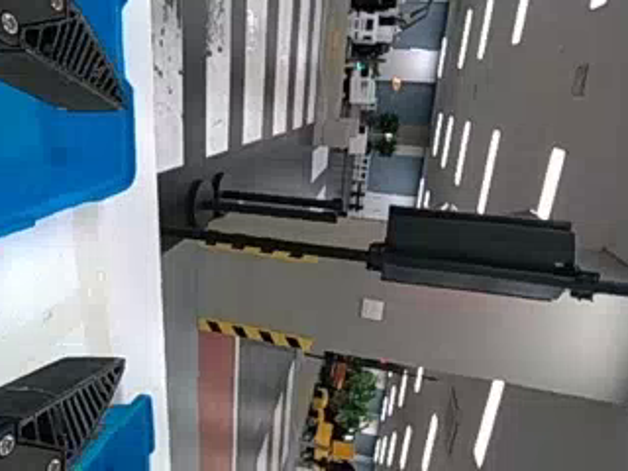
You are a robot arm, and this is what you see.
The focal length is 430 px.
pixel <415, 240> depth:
1.80m.
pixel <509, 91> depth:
6.02m.
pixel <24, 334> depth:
0.45m.
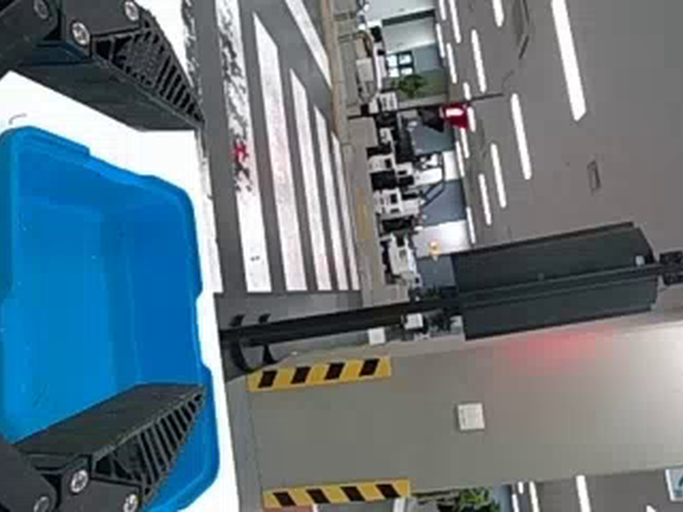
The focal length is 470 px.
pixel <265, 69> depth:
3.86m.
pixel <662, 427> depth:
2.15m.
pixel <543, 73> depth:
5.09m.
